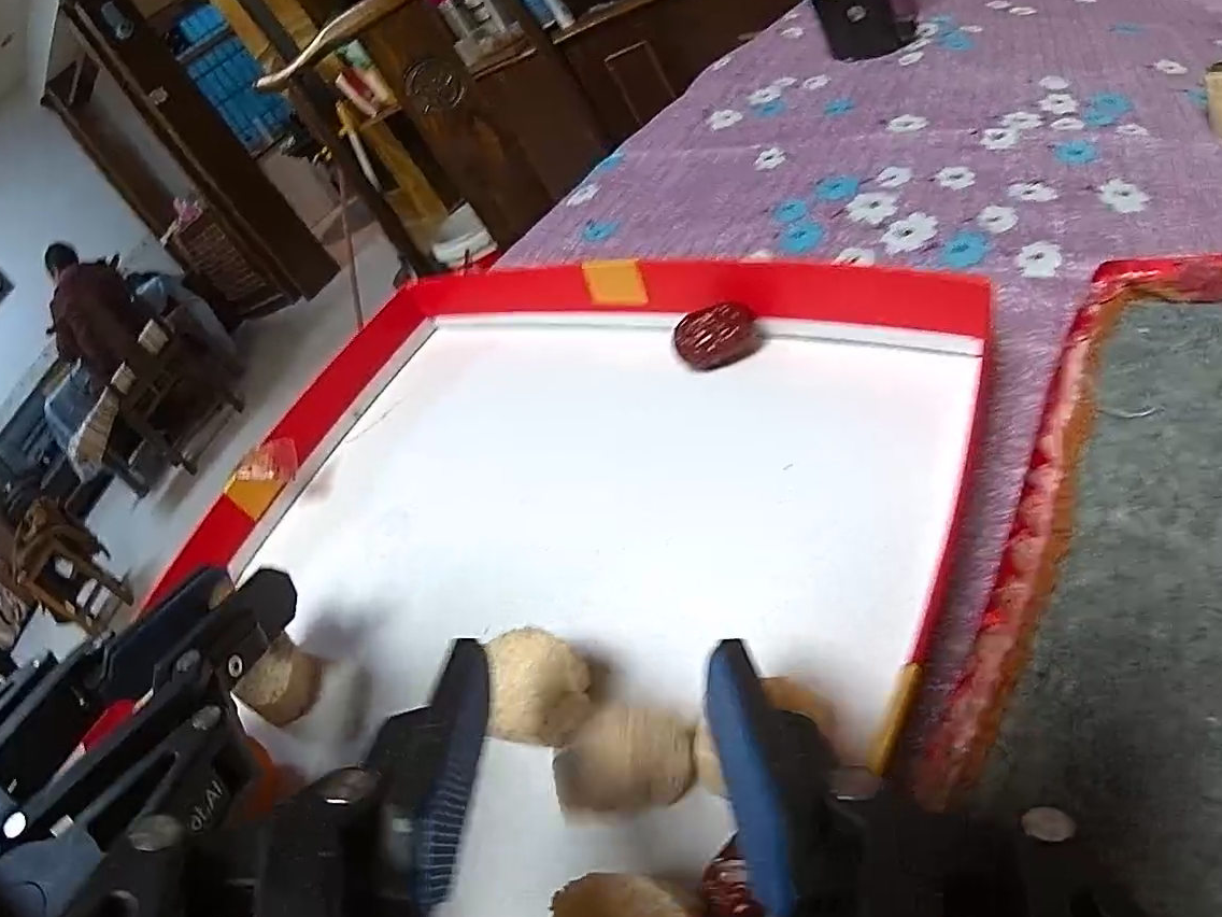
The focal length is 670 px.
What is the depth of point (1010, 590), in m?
0.12
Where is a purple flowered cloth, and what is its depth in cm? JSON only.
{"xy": [1033, 141], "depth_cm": 22.5}
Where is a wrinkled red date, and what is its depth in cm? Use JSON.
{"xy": [716, 336], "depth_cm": 20.6}
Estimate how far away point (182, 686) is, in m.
0.12
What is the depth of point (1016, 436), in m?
0.15
